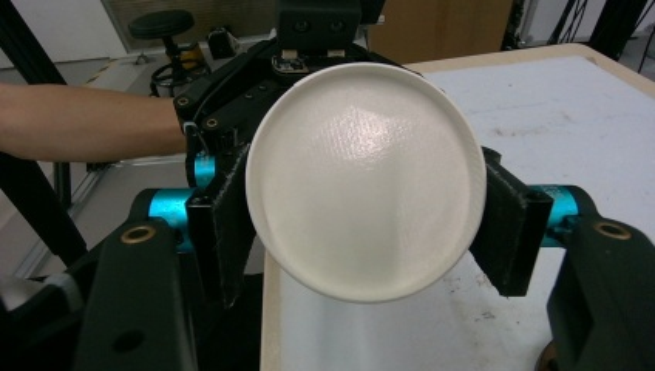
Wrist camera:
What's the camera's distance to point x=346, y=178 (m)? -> I'd say 0.091 m.
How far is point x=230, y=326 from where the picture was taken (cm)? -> 41.0 cm or so.
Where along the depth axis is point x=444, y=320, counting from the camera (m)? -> I'd estimate 0.259 m.
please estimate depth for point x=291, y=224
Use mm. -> Looks like 90 mm.
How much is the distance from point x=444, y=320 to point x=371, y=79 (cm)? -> Approximately 22.6 cm.
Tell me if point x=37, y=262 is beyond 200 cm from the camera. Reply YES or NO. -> NO
